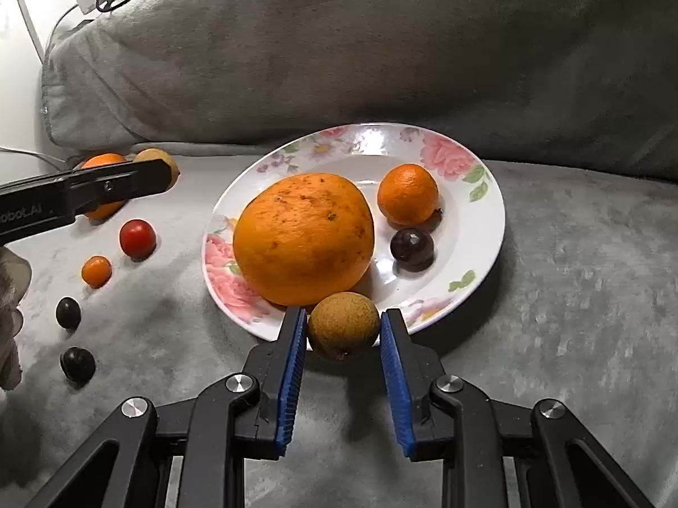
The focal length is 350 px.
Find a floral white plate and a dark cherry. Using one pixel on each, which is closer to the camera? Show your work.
Floral white plate: at (360, 153), depth ~ 25.1 cm
Dark cherry: at (410, 244), depth ~ 18.1 cm
Depths: 18.1 < 25.1
Answer: dark cherry
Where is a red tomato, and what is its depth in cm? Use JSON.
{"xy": [135, 237], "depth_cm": 23.6}
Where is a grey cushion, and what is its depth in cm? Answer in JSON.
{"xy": [616, 302], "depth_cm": 14.3}
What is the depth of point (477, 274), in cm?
14.8
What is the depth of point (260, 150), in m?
0.321
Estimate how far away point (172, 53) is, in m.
0.259
